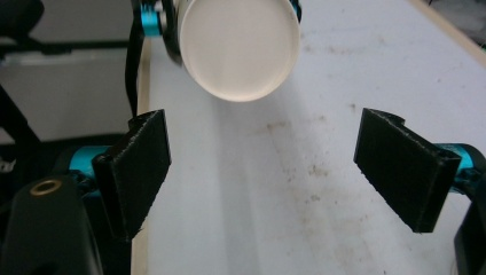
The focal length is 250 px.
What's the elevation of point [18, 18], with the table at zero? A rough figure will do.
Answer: Roughly 2 inches.
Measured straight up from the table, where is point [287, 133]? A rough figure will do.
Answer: Roughly 0 inches.
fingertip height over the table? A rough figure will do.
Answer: Roughly 6 inches.
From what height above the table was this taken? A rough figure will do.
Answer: Roughly 9 inches.
